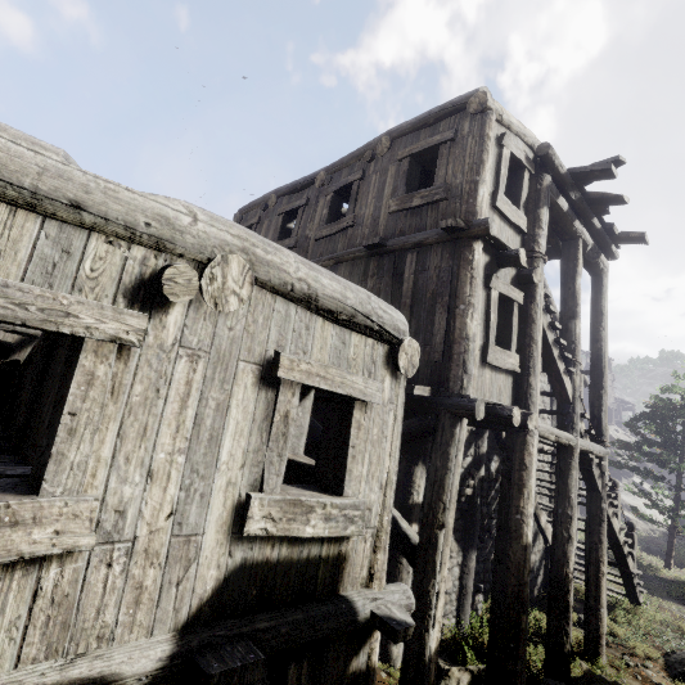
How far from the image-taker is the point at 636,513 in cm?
1868

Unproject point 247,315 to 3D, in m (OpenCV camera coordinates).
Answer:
(-0.75, -0.22, 3.23)

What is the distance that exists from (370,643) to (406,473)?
474 cm

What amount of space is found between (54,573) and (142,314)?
1.55 meters

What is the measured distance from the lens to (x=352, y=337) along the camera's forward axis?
4.08 metres

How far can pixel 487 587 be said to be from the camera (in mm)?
10779

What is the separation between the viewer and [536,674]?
8.08 metres

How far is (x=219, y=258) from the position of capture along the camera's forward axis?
2.98 m

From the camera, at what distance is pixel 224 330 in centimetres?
308

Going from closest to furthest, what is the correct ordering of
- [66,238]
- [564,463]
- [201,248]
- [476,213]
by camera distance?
[66,238], [201,248], [476,213], [564,463]

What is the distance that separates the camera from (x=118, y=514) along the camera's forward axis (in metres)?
2.57

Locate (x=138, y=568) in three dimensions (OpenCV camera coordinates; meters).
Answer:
(-1.30, 1.43, 2.63)

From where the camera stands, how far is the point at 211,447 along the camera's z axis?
9.83 feet

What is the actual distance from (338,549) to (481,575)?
849 cm

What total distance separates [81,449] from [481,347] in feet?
18.9

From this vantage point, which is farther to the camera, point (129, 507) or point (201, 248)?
point (201, 248)

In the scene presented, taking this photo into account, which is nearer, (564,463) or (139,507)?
(139,507)

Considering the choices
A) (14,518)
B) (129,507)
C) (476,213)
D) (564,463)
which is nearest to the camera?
(14,518)

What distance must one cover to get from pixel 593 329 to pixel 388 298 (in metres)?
7.06

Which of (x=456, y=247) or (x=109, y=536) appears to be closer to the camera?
(x=109, y=536)

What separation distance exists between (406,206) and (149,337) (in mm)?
6284

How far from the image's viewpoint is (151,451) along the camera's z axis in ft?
8.89

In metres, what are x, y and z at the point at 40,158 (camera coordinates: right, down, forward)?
(-1.70, -1.04, 2.29)
